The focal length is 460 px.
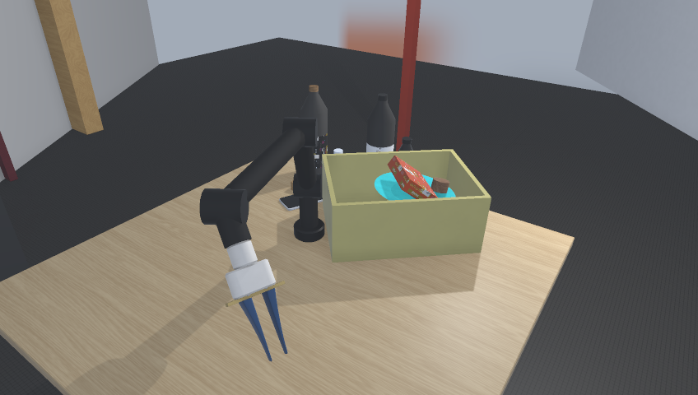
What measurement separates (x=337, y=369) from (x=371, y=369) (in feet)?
0.221

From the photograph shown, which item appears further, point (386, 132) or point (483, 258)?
point (386, 132)

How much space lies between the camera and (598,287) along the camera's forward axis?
2.202m

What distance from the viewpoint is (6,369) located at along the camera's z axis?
1734mm

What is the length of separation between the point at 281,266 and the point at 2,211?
60.70 inches

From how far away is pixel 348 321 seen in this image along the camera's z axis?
3.336 feet

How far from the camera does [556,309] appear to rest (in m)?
2.071

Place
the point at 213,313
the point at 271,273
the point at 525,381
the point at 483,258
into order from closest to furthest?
1. the point at 271,273
2. the point at 213,313
3. the point at 483,258
4. the point at 525,381

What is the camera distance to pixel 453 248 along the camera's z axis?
1.227 metres

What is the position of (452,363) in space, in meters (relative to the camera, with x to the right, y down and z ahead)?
(0.205, 0.329, 0.922)

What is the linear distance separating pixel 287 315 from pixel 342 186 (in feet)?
1.648

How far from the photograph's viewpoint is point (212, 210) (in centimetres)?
80.1

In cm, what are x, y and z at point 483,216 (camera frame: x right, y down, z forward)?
(34.3, 4.7, 118.6)

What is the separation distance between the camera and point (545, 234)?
4.359 ft

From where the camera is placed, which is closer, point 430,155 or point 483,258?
point 483,258

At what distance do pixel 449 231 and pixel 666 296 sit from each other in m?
1.589

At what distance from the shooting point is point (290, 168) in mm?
1668
